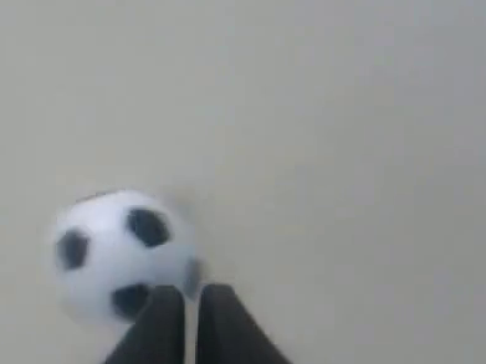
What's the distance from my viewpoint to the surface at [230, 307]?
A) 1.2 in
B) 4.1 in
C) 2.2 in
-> B) 4.1 in
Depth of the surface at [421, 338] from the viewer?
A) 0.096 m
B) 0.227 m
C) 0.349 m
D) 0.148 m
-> D) 0.148 m
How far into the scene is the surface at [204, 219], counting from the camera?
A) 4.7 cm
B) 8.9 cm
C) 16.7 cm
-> C) 16.7 cm
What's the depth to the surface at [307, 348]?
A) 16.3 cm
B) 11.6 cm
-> A) 16.3 cm
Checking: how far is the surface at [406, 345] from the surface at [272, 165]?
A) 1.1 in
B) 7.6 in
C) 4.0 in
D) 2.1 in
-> D) 2.1 in
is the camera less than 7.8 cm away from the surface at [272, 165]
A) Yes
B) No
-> B) No
